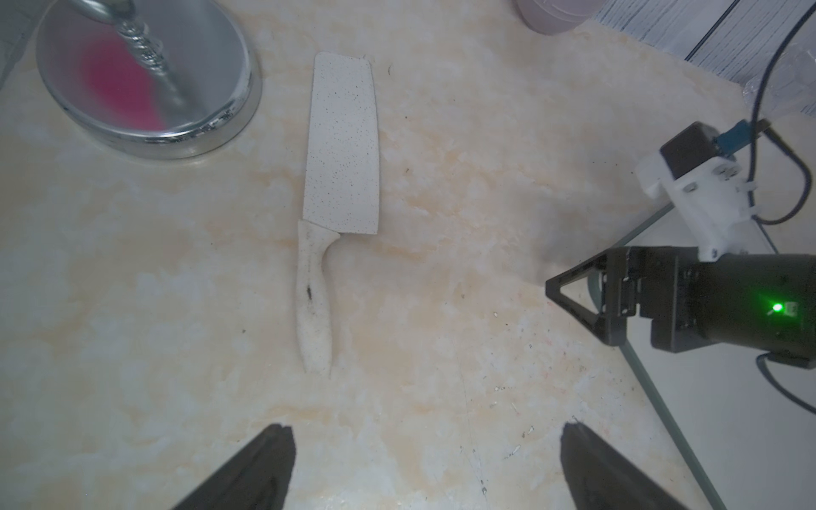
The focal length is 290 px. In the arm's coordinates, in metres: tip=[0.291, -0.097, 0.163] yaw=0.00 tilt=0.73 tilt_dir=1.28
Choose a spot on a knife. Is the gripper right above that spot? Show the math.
Knife: pixel (342, 168)
Where the gripper would land: (366, 365)
Gap right in the picture ~ -0.027 m
Gap up in the picture ~ 0.164 m
Picture right, in the arm's axes = (cos(yaw), sin(yaw)) = (cos(0.00), sin(0.00)) = (1.000, 0.000)
Picture up, in the arm's axes = (-sin(yaw), cos(yaw)) = (0.000, 1.000)
Move = gap right * picture right + gap up * picture up = -0.027 * (1.000, 0.000) + 0.164 * (0.000, 1.000) = (-0.027, 0.164) m
New position = tip + move = (0.291, -0.097) + (-0.027, 0.164) = (0.264, 0.067) m
Distance to move = sqrt((-0.027)**2 + 0.164**2) = 0.166 m
Lined up (within 0.02 m)? 0.166 >= 0.02, so no
